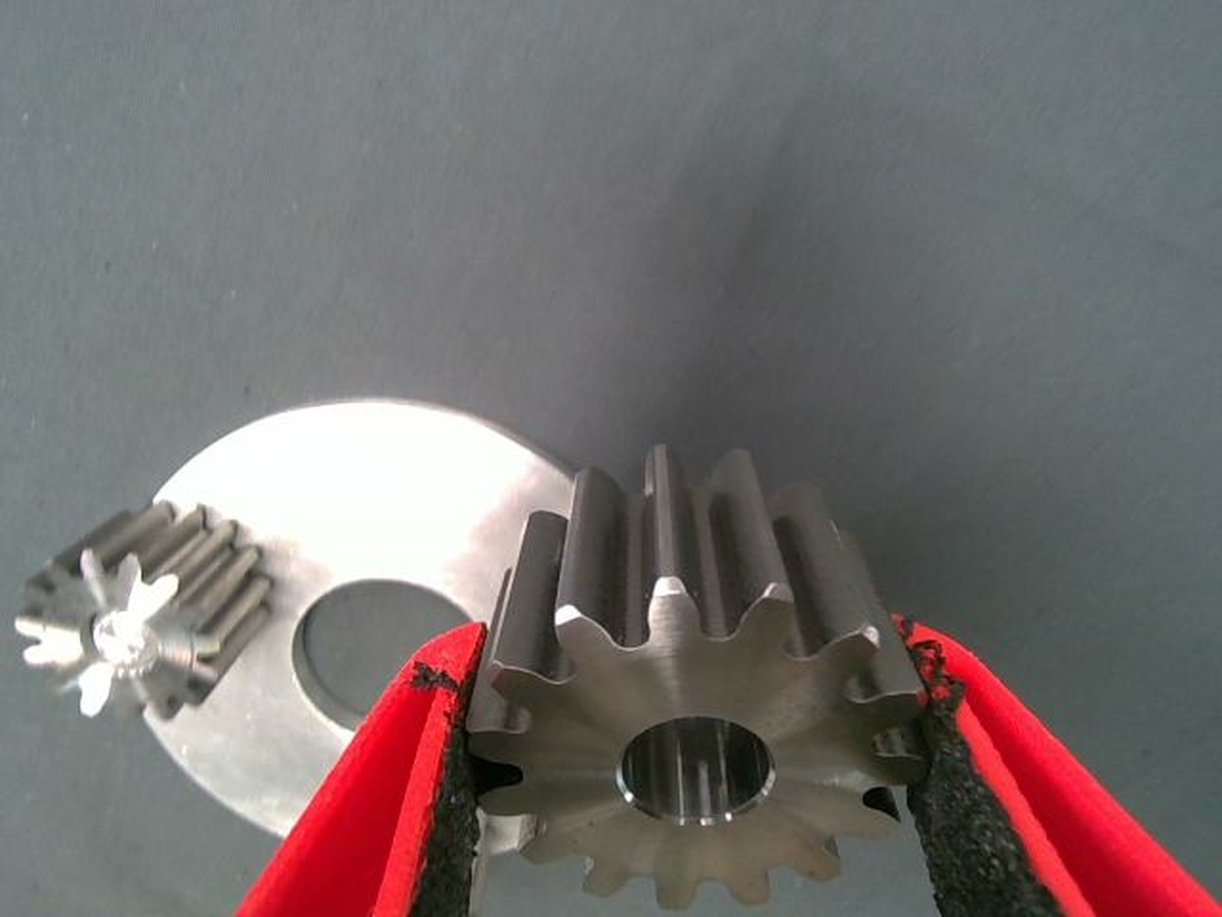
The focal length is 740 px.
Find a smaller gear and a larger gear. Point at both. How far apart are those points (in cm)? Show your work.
Smaller gear: pixel (138, 619), depth ≈ 15.1 cm
Larger gear: pixel (697, 688), depth ≈ 7.3 cm
Difference across the image ≈ 10.9 cm
Depth difference = 15.1 - 7.3 = 7.8 cm
Total distance = √(difference across the image² + depth difference²) = √(10.9² + 7.8²) = 13.4 cm
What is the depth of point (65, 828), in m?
0.21
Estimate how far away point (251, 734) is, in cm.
19.7
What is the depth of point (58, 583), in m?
0.15
